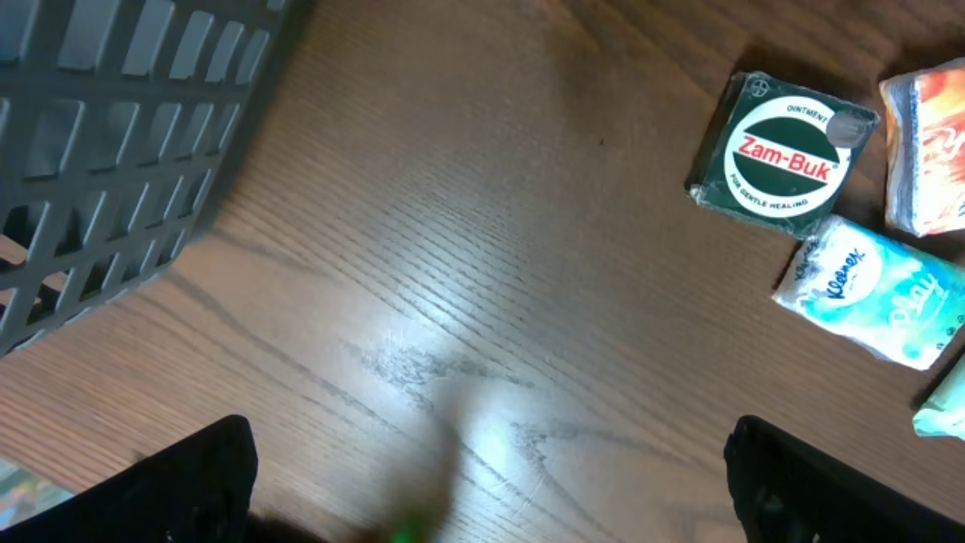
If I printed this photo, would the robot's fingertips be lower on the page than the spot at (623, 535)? No.
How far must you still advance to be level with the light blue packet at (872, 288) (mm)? 135 mm or so.
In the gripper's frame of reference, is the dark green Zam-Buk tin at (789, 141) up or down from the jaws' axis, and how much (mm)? Move the gripper 28 mm up.
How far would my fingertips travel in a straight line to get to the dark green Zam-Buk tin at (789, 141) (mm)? It measures 216 mm.
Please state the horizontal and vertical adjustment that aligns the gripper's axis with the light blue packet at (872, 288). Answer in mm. You'd move 186 mm to the right and 37 mm down.
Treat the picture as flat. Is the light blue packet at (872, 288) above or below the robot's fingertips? In the picture, the light blue packet at (872, 288) is above the robot's fingertips.
